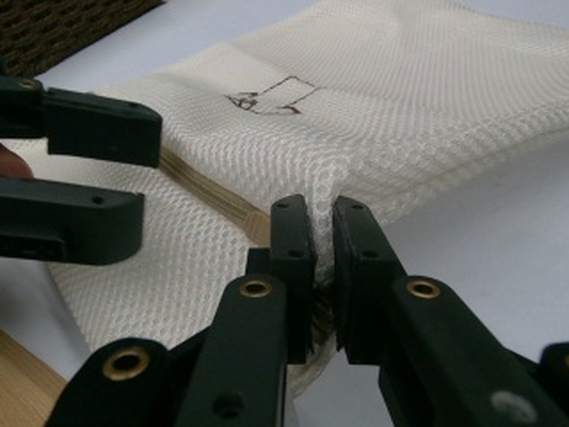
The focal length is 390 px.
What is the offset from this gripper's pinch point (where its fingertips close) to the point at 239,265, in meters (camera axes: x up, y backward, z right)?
(-0.010, -0.008, -0.022)

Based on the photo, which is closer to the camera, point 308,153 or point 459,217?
point 308,153

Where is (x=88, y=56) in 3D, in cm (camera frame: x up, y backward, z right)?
(15.8, -38.5, -19.7)

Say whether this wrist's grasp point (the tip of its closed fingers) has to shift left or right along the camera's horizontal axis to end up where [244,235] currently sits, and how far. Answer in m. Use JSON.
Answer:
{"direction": "left", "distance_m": 0.021}

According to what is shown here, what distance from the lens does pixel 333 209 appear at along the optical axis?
4.03 inches

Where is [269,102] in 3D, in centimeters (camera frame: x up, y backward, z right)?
(7.4, -25.6, -1.0)

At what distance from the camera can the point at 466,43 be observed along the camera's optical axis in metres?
0.287

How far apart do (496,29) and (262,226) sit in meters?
0.277

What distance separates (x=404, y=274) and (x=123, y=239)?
0.071 m

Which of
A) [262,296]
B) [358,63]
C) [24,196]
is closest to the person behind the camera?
[262,296]

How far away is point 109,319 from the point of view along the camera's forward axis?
13.4 centimetres

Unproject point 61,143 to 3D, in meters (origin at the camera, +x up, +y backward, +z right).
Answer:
(0.026, -0.139, -0.081)

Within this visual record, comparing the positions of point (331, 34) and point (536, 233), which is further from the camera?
point (331, 34)

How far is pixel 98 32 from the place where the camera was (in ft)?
1.332

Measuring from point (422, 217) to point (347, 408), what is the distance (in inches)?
3.83

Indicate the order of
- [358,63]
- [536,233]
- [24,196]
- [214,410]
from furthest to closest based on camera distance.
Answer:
1. [358,63]
2. [536,233]
3. [24,196]
4. [214,410]

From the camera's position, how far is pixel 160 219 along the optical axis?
149 mm

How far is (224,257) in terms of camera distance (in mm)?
125

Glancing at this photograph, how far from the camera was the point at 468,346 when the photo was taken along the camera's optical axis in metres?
0.055

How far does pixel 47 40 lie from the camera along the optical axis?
36.5 cm

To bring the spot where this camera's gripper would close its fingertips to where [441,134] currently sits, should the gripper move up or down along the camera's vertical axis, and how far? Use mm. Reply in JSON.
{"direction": "up", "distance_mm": 34}

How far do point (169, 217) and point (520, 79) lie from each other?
0.236 metres

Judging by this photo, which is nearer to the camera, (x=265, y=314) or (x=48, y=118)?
(x=265, y=314)

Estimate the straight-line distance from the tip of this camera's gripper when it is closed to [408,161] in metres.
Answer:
0.042

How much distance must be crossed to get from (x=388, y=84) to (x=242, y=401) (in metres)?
0.258

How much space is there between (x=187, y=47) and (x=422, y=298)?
0.368 meters

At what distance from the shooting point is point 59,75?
36.3 cm
